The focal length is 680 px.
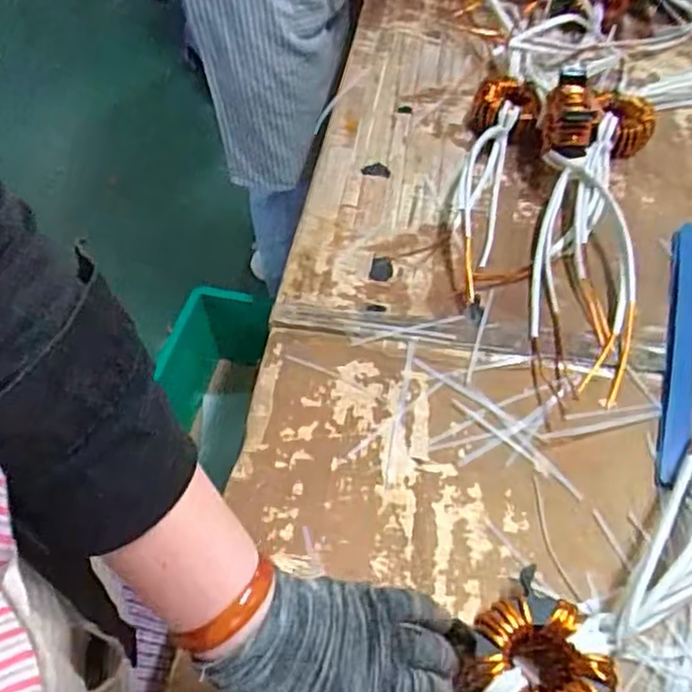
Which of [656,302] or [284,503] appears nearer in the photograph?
[284,503]

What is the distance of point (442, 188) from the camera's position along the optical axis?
0.770 m

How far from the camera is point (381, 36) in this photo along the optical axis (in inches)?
38.78

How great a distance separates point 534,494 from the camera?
0.546 metres

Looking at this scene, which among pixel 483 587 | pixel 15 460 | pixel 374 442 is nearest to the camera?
pixel 15 460

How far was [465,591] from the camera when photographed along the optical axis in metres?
0.501

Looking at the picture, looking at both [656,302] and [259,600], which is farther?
[656,302]

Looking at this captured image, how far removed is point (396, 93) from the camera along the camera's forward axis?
902mm

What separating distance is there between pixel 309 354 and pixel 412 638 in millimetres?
308

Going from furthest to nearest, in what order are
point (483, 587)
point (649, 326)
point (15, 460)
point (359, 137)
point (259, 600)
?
point (359, 137) > point (649, 326) > point (483, 587) > point (259, 600) > point (15, 460)

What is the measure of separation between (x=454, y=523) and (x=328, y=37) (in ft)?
2.590

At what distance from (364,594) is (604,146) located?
24.10 inches

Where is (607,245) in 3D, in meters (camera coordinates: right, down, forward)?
(0.270, -0.104, 0.701)

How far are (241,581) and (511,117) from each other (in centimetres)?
65.6

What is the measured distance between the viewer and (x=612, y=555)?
51.7 cm

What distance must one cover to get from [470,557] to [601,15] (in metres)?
0.836

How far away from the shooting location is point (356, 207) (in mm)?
753

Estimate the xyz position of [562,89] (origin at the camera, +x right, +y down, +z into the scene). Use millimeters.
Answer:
(236, -280, 743)

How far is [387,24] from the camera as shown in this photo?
40.59 inches

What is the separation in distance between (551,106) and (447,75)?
210mm

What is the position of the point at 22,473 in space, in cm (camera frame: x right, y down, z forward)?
(-13.9, 5.5, 29.1)

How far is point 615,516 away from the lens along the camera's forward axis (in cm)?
53.3

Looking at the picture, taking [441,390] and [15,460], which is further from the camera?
[441,390]
